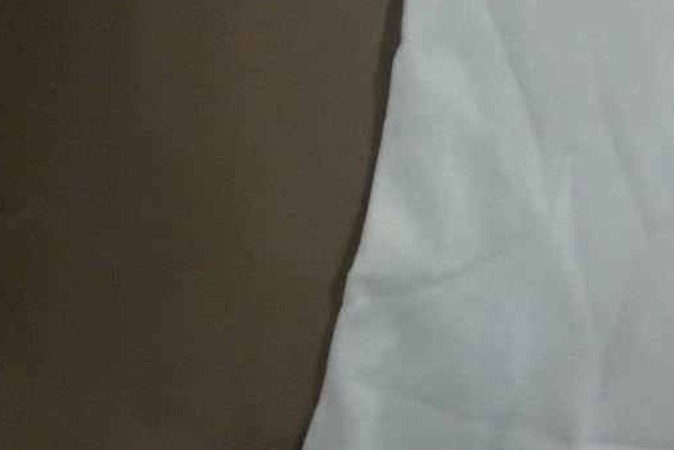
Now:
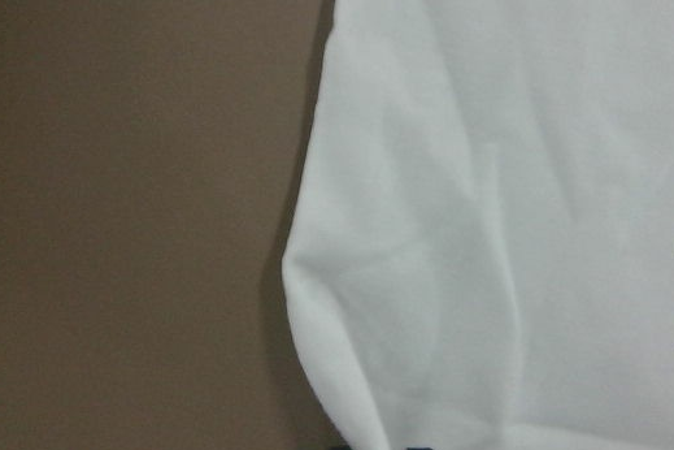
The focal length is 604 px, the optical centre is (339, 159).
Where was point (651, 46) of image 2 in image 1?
out of view
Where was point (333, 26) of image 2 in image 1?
[400, 41]
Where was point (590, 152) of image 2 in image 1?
[663, 165]
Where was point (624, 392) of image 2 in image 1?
out of view
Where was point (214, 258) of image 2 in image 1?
[283, 278]
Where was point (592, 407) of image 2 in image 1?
[670, 426]
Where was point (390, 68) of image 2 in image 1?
[458, 82]
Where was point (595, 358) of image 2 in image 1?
[672, 376]
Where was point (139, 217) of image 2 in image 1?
[206, 238]
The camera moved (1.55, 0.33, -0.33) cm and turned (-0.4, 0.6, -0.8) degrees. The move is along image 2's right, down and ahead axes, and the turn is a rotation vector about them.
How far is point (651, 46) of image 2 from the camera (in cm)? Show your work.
Match in image 1: out of view, so can't triangulate
Depth: about 16.0 cm
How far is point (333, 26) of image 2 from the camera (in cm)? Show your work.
Match in image 1: (400, 41)
Lens distortion: small
With the camera's turn undone = (400, 41) rotated by (0.4, -0.6, 0.8) degrees = (395, 38)
Parallax in x = 395 - 333 = 62 px
Pixels from centre = 395 - 339 = 56 px
Depth = (focal length * move right - pixels from centre * move ahead) / parallax = (604 * 1.55 - 56 * (-0.33)) / 62 = (936.2 - (-18.48)) / 62 = 954.68 / 62 = 15.4 cm
